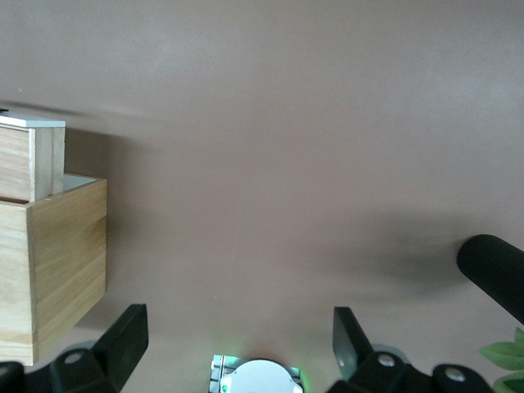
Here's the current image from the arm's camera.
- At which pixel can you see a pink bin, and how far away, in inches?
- not in the image
